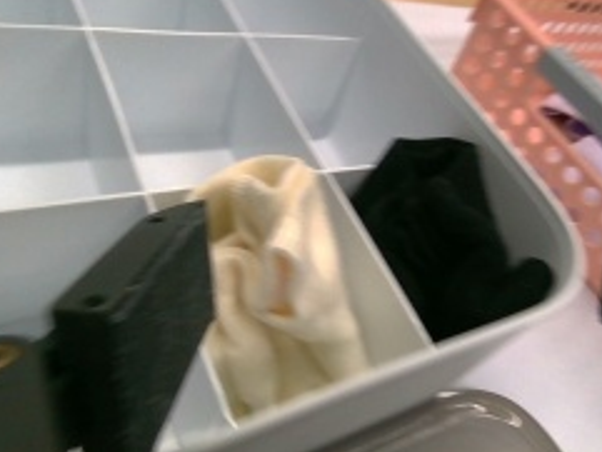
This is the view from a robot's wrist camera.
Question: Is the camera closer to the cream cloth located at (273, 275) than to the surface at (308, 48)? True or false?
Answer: True

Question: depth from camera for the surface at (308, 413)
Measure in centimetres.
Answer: Depth: 11.7 cm.

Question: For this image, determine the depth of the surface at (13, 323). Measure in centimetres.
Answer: It's about 18.2 cm away.

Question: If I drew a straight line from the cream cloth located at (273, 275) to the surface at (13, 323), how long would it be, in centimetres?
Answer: They're about 9.9 cm apart.

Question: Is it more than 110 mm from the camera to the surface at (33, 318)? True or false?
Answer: True

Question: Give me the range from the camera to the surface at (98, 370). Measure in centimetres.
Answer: About 6.7 cm.

